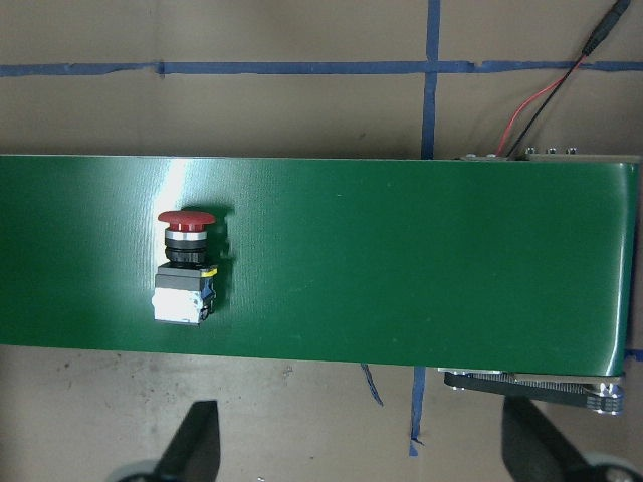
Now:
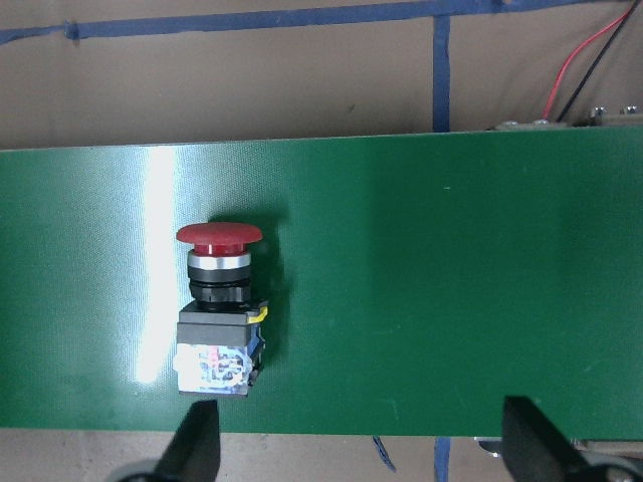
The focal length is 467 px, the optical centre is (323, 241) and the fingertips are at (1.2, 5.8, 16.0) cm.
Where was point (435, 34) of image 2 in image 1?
[425, 85]
